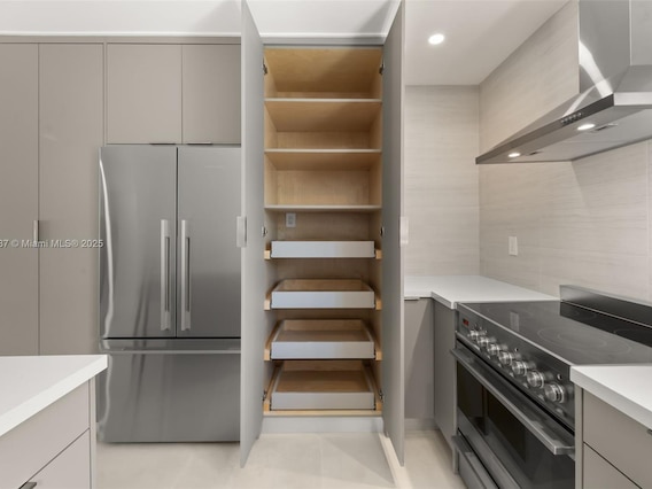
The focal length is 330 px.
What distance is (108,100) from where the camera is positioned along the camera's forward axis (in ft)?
6.39

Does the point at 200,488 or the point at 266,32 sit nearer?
the point at 200,488

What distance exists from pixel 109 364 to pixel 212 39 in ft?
6.51

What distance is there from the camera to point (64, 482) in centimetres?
73

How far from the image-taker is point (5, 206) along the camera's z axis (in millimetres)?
1936

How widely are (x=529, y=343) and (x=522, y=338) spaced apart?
1.6 inches

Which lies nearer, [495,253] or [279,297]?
[279,297]

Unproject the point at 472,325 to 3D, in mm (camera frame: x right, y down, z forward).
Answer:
(646, 357, 1467)

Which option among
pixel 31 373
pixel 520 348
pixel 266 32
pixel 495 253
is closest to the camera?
pixel 31 373

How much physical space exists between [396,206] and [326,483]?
1.39 meters

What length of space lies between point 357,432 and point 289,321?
32.9 inches

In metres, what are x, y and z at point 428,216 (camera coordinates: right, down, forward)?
(0.78, -0.21, 2.52)

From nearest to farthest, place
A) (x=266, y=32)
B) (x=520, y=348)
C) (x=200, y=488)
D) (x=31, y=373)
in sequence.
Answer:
(x=31, y=373)
(x=520, y=348)
(x=200, y=488)
(x=266, y=32)

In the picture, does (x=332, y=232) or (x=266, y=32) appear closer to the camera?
(x=266, y=32)

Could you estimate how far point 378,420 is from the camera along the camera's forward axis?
6.60ft

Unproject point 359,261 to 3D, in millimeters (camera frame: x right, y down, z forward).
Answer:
(251, 123, 2457)

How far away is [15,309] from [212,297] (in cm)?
118

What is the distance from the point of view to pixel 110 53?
6.39 ft

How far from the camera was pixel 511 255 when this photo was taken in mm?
2141

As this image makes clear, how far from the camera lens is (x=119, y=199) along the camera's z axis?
1.85 meters

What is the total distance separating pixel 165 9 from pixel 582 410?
95.7 inches

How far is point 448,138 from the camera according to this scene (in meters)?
2.51

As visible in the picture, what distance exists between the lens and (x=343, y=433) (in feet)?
6.58
